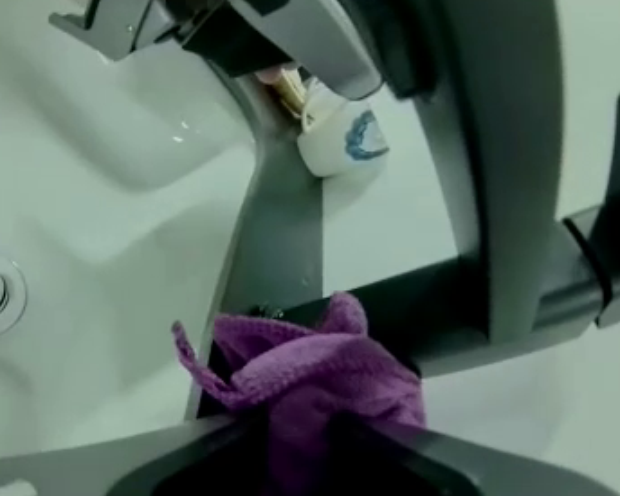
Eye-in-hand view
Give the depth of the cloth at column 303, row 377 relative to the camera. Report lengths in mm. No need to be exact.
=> about 97 mm
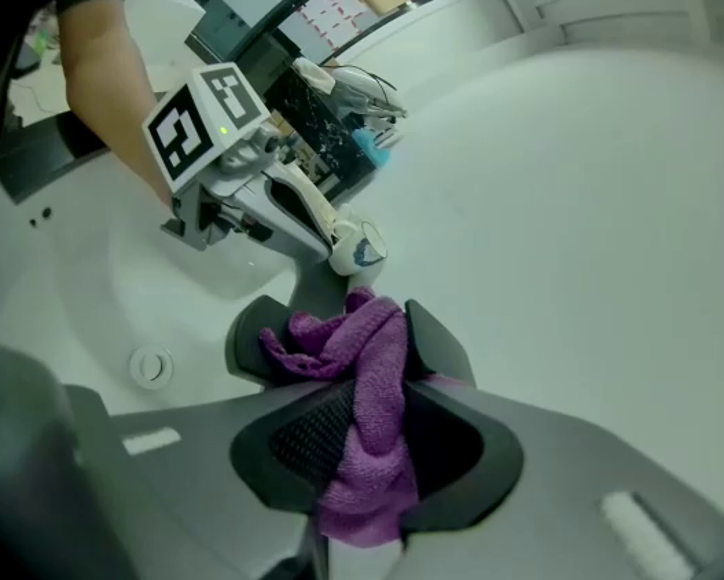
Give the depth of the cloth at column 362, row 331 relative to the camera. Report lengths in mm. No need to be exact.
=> about 110 mm
